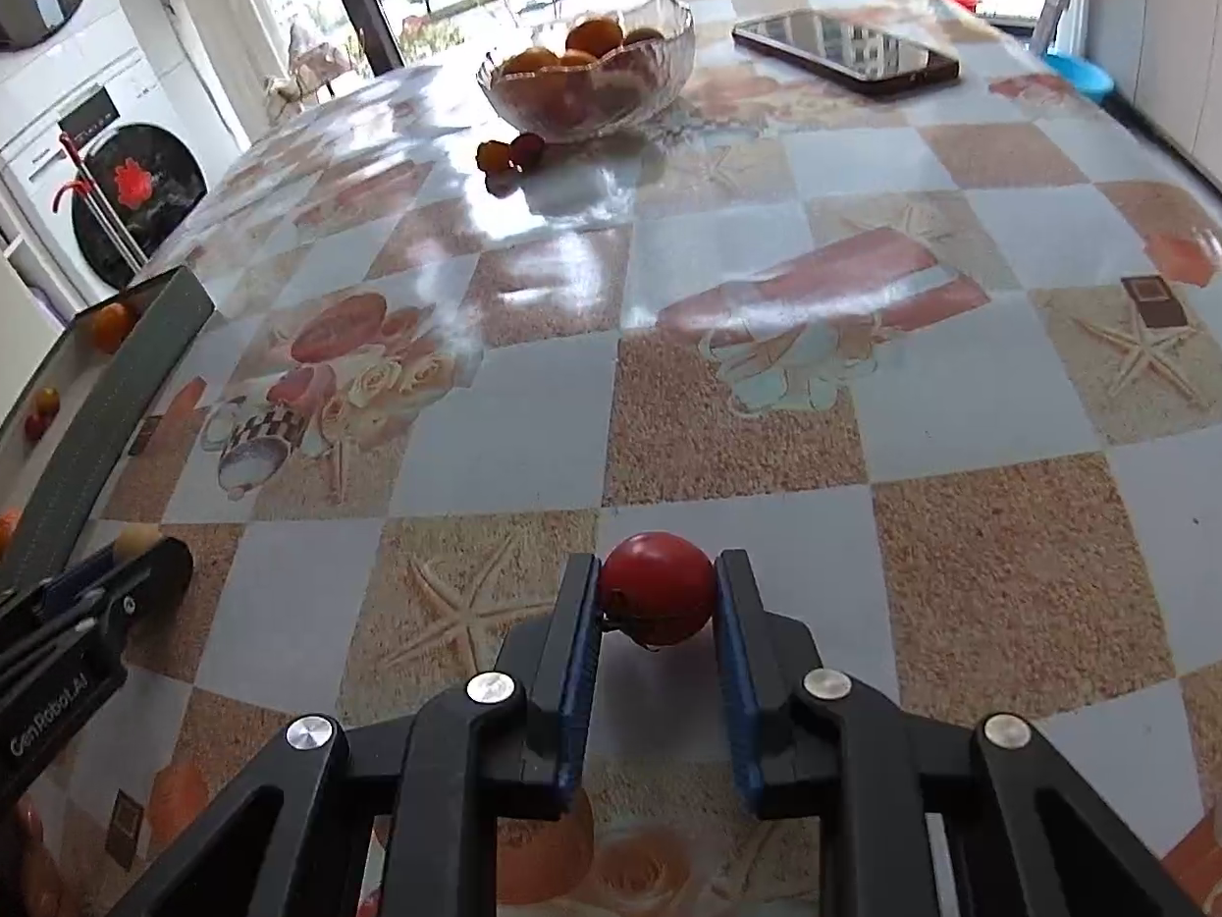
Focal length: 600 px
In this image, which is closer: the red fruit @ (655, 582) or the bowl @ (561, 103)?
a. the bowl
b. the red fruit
b. the red fruit
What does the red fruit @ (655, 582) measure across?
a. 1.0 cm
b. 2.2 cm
b. 2.2 cm
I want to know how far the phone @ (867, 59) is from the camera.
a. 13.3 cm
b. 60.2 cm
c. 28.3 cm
c. 28.3 cm
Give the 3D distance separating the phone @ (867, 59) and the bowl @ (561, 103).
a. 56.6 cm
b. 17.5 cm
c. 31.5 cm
b. 17.5 cm
